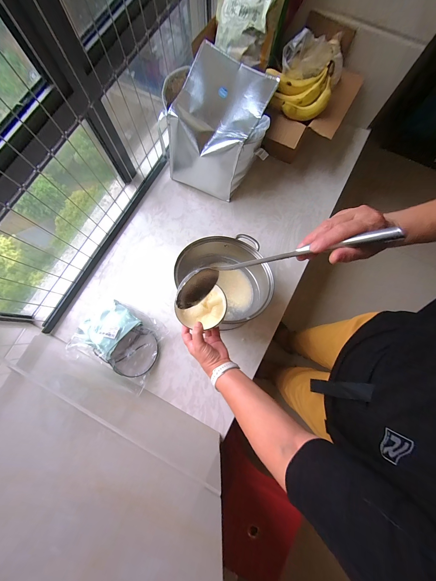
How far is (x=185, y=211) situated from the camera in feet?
2.967

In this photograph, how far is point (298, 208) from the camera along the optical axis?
918 millimetres

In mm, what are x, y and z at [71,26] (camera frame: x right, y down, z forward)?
(-323, -581, 477)

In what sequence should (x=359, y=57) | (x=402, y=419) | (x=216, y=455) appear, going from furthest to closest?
(x=359, y=57) > (x=216, y=455) > (x=402, y=419)

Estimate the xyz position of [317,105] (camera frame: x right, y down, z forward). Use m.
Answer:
(0.339, -0.633, 0.743)

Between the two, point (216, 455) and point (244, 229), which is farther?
point (244, 229)

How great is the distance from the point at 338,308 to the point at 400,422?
1.160m

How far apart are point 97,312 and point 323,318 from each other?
1.265 m

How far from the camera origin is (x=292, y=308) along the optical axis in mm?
1371

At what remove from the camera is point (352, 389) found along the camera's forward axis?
403 millimetres

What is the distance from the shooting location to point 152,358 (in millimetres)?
776

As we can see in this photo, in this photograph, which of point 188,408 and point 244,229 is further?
point 244,229

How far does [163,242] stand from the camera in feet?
2.910

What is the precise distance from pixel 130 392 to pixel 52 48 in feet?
2.960

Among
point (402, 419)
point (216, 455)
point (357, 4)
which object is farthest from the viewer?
point (357, 4)

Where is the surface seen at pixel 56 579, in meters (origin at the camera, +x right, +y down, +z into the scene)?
(-0.161, 0.289, 0.217)

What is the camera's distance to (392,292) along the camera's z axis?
4.133 ft

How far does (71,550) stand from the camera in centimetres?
24.4

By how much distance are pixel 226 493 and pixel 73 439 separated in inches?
13.35

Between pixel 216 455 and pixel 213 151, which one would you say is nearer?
pixel 216 455

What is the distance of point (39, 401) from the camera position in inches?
17.55

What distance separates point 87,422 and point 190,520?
27.4 centimetres

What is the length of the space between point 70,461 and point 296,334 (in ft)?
3.361
